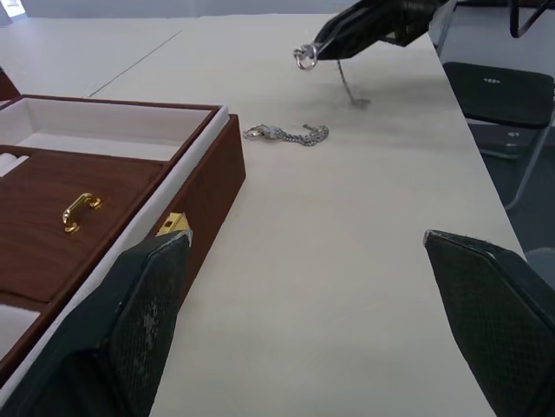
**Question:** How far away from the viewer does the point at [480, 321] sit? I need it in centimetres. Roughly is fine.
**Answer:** about 7 cm

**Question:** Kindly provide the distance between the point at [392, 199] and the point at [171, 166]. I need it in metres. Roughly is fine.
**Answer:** about 0.14 m

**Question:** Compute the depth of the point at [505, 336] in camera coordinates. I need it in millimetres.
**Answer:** about 68 mm

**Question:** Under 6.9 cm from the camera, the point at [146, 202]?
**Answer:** no

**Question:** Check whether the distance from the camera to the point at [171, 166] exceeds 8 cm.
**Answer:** yes

